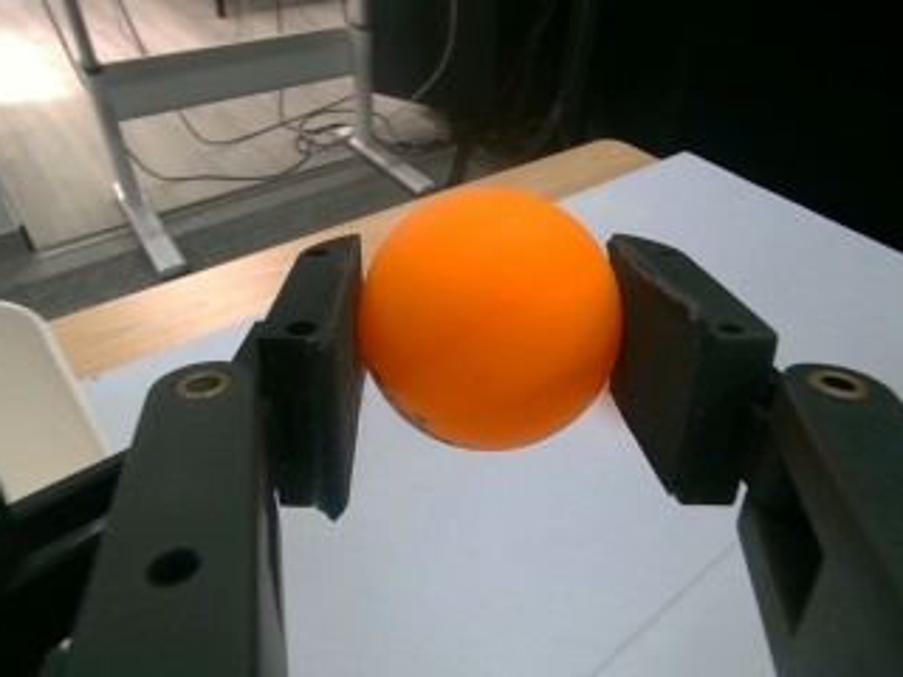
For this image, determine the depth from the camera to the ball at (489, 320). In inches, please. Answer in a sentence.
In camera coordinates, the ball at (489, 320) has a depth of 3.8 inches.
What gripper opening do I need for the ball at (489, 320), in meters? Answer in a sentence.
The width across the ball at (489, 320) works out to 0.045 meters.
